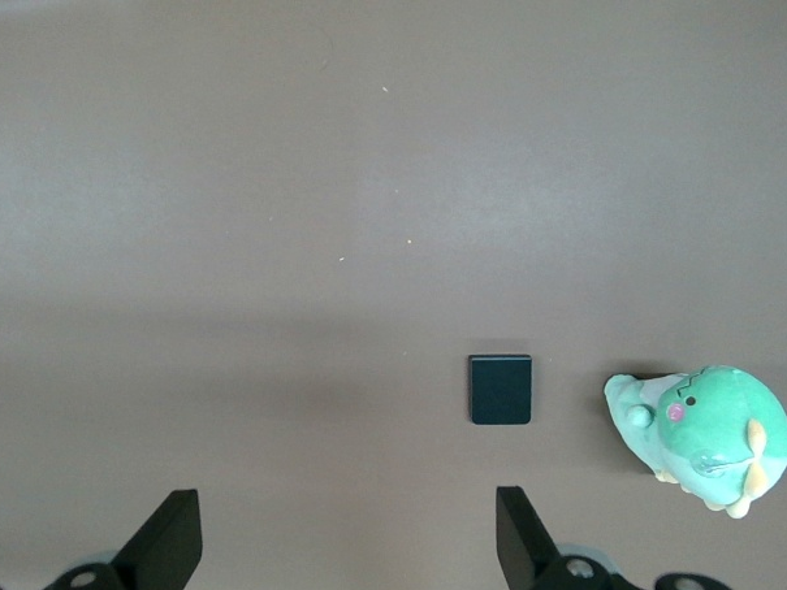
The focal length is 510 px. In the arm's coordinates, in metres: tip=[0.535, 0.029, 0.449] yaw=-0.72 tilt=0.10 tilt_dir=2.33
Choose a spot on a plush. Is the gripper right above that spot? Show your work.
Plush: pixel (704, 437)
Where the gripper would land: (406, 323)
Offset right in the picture ≈ 0.265 m
Offset up in the picture ≈ -0.080 m
Picture right, in the arm's axes = (cos(yaw), sin(yaw)) = (cos(-0.72), sin(-0.72)) = (0.752, -0.659)
Picture up, in the arm's axes = (-sin(yaw), cos(yaw)) = (0.659, 0.752)
Move = offset right * picture right + offset up * picture up = 0.265 * (0.752, -0.659) + (-0.080) * (0.659, 0.752) = (0.147, -0.235) m
Goal = tip + move = (0.535, 0.029) + (0.147, -0.235) = (0.682, -0.206) m
Distance to move = sqrt(0.147^2 + (-0.235)^2) = 0.277 m
Lined up (within 0.02 m)? 0.277 >= 0.02, so no
